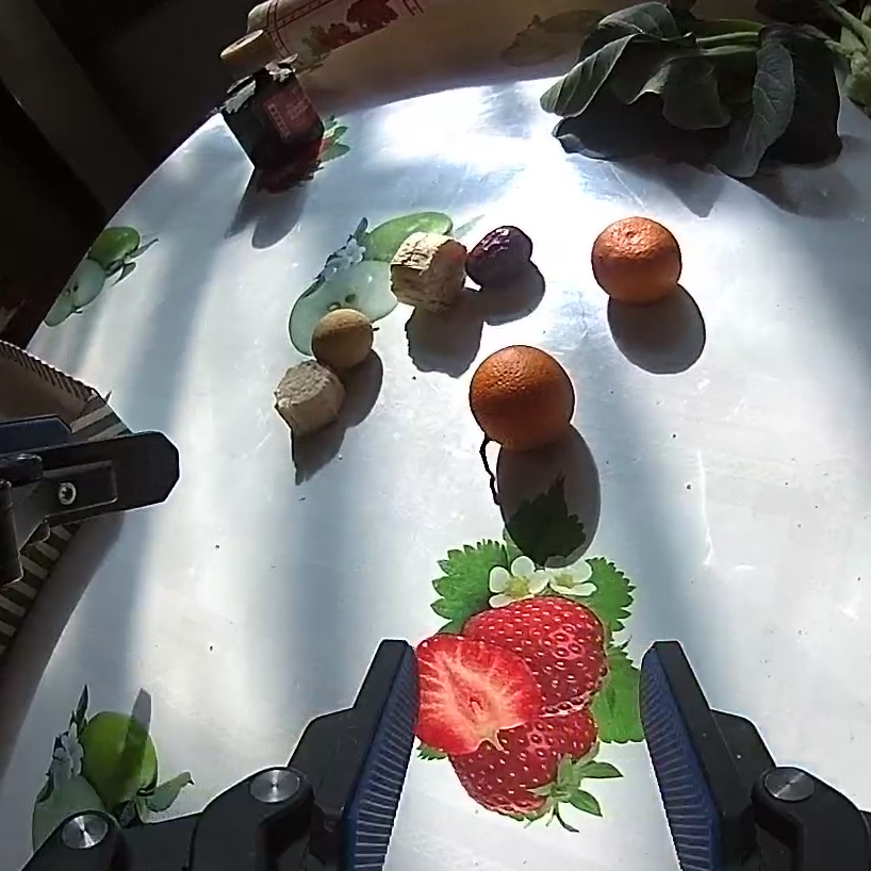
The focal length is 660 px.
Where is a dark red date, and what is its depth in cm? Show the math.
Pixel: (500, 256)
Opposite edges: (476, 284), (526, 234)
Size in the image = √((526 - 476)² + (284 - 234)²) = 71 px
True size ≈ 2.7 cm
Distance = focal length × true size / size in the image = 660 × 2.7 / 71 = 25.1 cm
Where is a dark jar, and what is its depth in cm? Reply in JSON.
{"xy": [277, 114], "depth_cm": 35.8}
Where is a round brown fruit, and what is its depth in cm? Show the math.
Pixel: (341, 338)
Opposite edges: (320, 362), (366, 316)
Size in the image = √((366 - 320)² + (362 - 316)²) = 65 px
True size ≈ 2.5 cm
Distance = focal length × true size / size in the image = 660 × 2.5 / 65 = 25.4 cm
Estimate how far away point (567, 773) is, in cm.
15.6
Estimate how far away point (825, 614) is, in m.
0.156
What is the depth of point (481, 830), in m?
0.154
